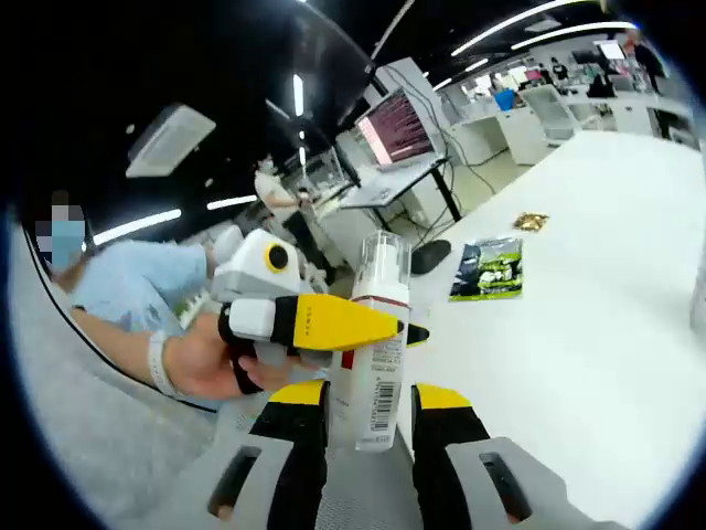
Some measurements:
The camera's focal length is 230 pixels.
Of the two, point (507, 422) and point (519, 228), which is closest to the camera? Answer: point (507, 422)
How far away from the viewer does point (455, 326) sit in m? Just the number. Answer: 0.297
how far between point (519, 228) and point (424, 375)
[m] Just the number. Answer: 0.320
Identify the one closer to the camera: point (424, 375) or point (554, 210). Answer: point (424, 375)
Which of the two, point (492, 147) or point (335, 154), is further from the camera? Answer: point (492, 147)
distance point (492, 147) and point (455, 326)
[m] Just the number. Answer: 3.660
Please estimate how far point (507, 422) lies from point (554, 210). [m] Just the number. Answer: 0.397
